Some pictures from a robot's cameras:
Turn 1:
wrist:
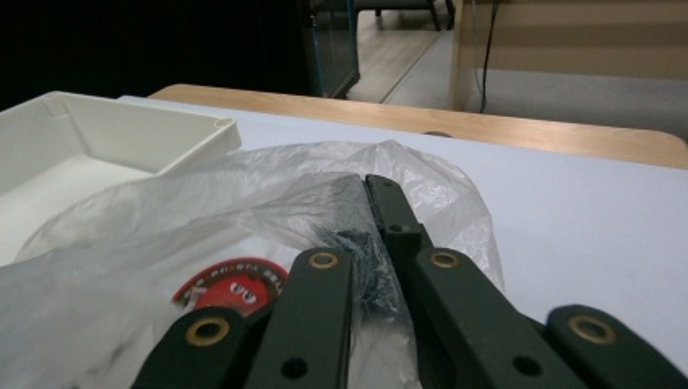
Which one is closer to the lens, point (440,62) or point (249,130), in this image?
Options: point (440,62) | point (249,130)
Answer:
point (249,130)
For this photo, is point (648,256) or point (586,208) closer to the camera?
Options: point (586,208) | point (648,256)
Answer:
point (648,256)
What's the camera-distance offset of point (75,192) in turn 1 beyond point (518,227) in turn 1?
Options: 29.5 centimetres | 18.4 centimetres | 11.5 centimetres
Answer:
11.5 centimetres
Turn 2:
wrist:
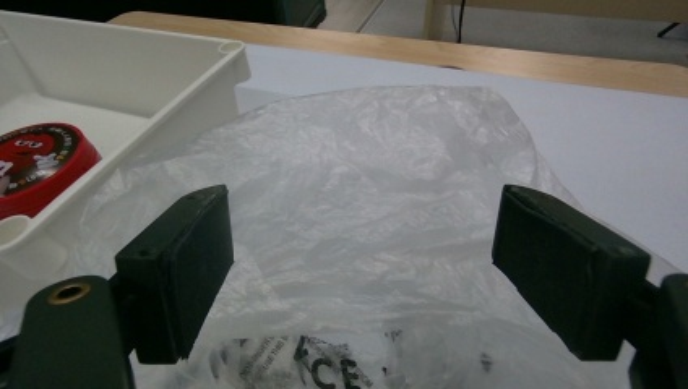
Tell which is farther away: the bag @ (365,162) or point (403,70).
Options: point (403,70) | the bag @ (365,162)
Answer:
point (403,70)
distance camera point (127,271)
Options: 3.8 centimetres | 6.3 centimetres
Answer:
6.3 centimetres
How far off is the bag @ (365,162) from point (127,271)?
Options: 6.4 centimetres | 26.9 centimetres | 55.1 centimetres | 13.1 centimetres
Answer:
13.1 centimetres
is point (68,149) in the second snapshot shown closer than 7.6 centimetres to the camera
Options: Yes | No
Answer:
No
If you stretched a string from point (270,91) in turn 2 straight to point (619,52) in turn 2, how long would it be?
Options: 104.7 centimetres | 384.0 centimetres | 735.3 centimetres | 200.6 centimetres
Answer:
200.6 centimetres
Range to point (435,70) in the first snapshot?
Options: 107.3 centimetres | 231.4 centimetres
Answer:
231.4 centimetres
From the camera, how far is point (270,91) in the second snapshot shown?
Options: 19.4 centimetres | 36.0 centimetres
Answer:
36.0 centimetres
